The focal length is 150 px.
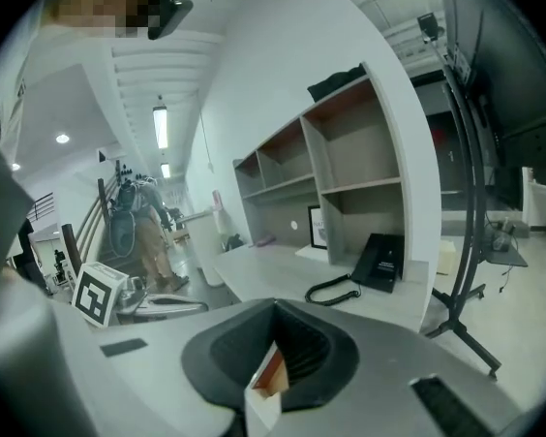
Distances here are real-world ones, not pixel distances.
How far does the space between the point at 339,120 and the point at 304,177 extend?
0.254 m

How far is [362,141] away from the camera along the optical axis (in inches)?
16.39

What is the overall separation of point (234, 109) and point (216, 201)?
3.653ft

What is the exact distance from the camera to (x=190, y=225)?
127.1 cm

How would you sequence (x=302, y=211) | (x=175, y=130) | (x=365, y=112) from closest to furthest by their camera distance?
1. (x=365, y=112)
2. (x=302, y=211)
3. (x=175, y=130)

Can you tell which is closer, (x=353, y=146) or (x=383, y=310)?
(x=383, y=310)

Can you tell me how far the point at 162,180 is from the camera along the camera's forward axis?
11.444 ft

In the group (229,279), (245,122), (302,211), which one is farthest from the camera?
(245,122)

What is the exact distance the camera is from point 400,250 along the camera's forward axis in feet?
1.079

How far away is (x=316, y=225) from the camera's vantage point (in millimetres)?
669

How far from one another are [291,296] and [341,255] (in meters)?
0.281

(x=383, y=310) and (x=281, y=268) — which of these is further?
(x=281, y=268)

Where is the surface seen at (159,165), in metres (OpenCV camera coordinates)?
(-3.188, -1.523, 3.399)

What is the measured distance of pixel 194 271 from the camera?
74.62 inches

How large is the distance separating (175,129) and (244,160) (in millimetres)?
2655

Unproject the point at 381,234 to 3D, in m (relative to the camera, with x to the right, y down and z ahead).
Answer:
(0.360, 0.051, 0.411)

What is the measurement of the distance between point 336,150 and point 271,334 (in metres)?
0.587

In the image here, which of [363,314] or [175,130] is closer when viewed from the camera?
[363,314]

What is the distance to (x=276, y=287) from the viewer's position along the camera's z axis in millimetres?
456

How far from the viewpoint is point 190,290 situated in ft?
4.673

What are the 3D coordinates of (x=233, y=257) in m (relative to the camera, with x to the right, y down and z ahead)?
(-0.241, 0.236, 0.856)

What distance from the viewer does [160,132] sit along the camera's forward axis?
1.785m

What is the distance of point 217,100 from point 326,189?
4.804ft
